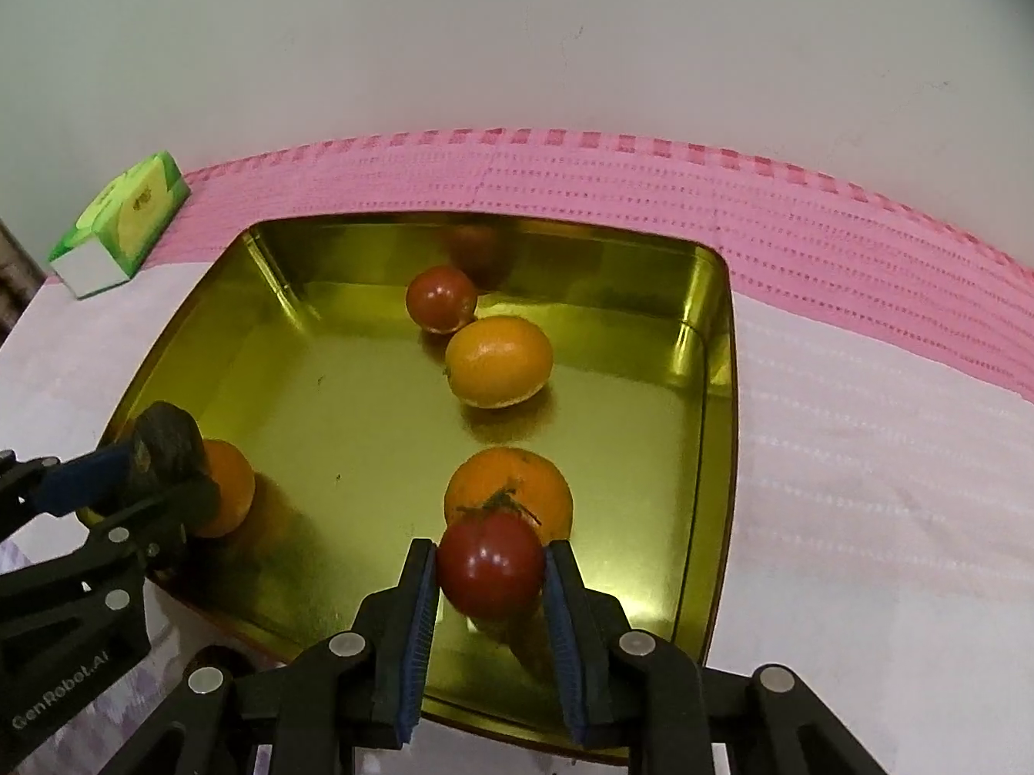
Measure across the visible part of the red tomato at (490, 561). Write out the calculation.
Physical size ≈ 2.8 cm
Opposite edges: (490, 511), (490, 620)
Apparent size = 620 - 511 = 109 px
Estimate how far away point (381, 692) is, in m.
0.07
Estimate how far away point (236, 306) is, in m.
0.22
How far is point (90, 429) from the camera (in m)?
0.23
